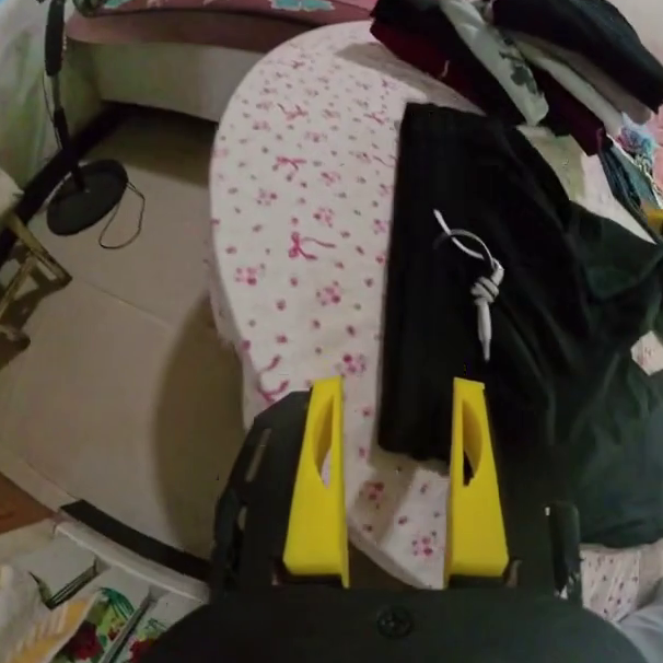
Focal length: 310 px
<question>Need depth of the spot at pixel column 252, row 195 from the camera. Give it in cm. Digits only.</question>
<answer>26.3</answer>
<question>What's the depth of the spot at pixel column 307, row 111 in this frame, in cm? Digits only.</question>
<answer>32.3</answer>
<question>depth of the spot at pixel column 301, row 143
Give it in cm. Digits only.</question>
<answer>29.8</answer>
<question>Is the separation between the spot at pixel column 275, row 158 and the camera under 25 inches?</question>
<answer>Yes</answer>
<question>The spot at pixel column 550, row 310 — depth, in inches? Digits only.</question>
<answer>10.2</answer>
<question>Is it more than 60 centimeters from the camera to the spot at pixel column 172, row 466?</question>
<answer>Yes</answer>
